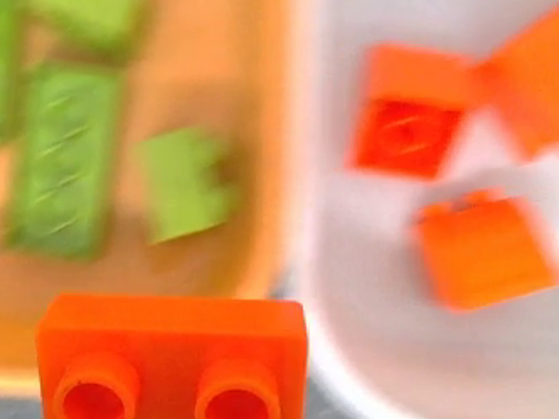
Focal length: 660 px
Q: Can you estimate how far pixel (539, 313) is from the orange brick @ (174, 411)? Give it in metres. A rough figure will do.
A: approx 0.19 m
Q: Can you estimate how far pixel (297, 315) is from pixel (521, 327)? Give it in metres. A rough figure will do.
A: approx 0.18 m
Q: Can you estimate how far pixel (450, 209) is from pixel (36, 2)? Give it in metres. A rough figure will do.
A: approx 0.15 m
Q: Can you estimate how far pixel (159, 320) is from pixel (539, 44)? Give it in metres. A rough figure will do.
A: approx 0.17 m
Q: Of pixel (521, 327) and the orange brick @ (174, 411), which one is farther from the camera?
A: It's pixel (521, 327).
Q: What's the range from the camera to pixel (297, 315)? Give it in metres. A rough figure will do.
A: Around 0.08 m.
